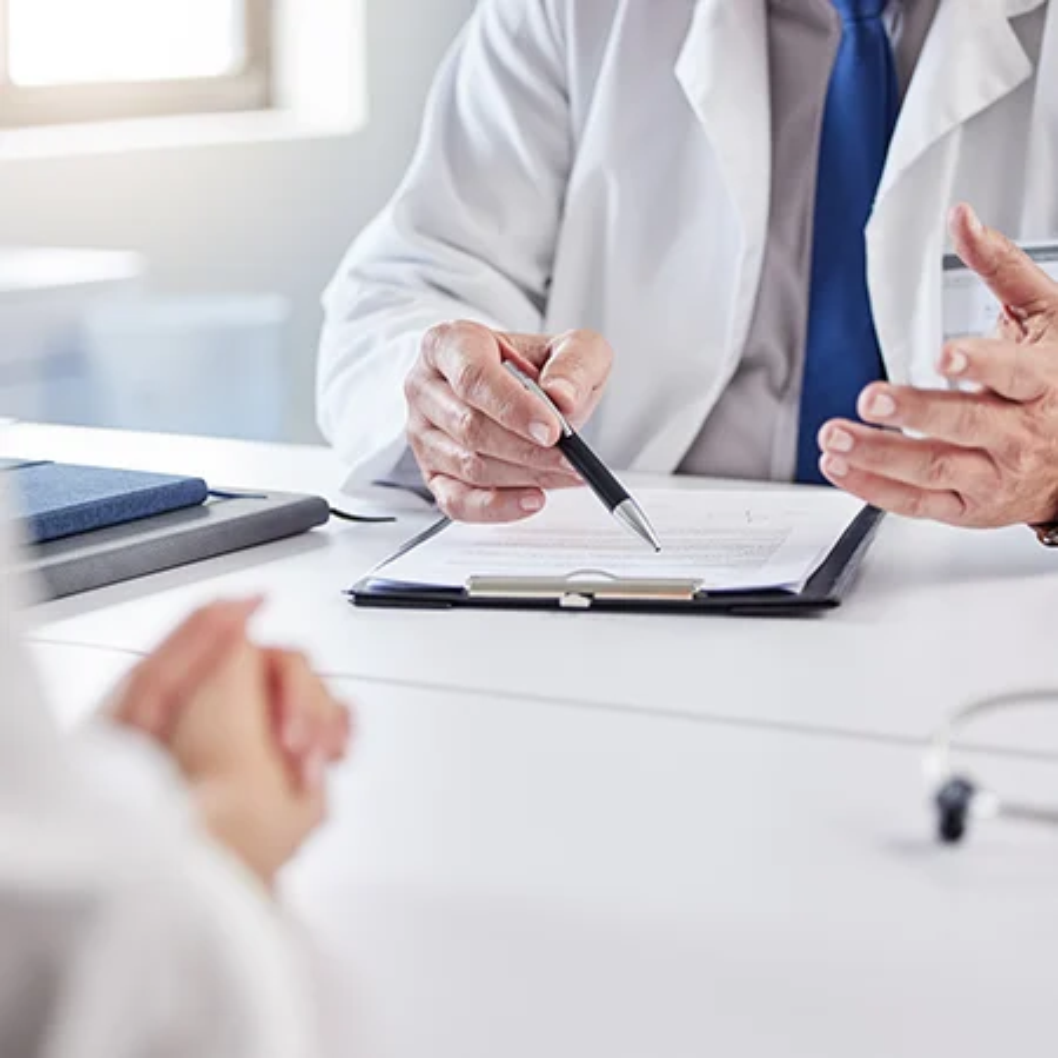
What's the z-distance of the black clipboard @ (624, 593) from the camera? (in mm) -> 1367 millimeters or so.
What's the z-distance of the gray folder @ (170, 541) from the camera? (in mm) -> 1471 millimeters or so.
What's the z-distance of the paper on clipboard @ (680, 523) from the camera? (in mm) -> 1501 millimeters or so.
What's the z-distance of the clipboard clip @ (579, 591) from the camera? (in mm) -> 1368 millimeters or so.
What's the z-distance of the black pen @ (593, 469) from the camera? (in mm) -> 1457 millimeters or so.
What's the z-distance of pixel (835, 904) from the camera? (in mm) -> 1041 millimeters or so.
